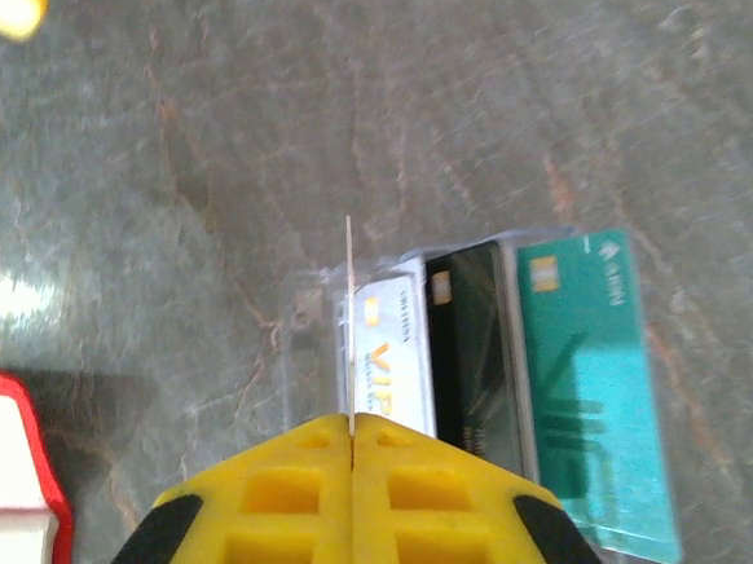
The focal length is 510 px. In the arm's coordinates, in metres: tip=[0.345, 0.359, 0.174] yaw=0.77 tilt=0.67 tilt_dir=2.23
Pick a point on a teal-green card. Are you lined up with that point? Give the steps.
Teal-green card: pixel (602, 463)
Where the gripper would land, going straight down: (330, 388)
Error right in the image ≈ 0.076 m
Error up in the image ≈ -0.017 m
Image right, in the arm's axes = (cos(yaw), sin(yaw)) = (cos(0.77), sin(0.77)) = (0.718, 0.696)
Image up, in the arm's axes = (-sin(yaw), cos(yaw)) = (-0.696, 0.718)
Move = error right · image right + error up · image up = 0.076 · (0.718, 0.696) + (-0.017) · (-0.696, 0.718) = (0.066, 0.041) m
Target = tip + move = (0.345, 0.359) + (0.066, 0.041) = (0.411, 0.400) m
Distance to move = √(0.066² + 0.041²) = 0.078 m
Lined up (within 0.02 m)? 0.078 ≥ 0.02, so no
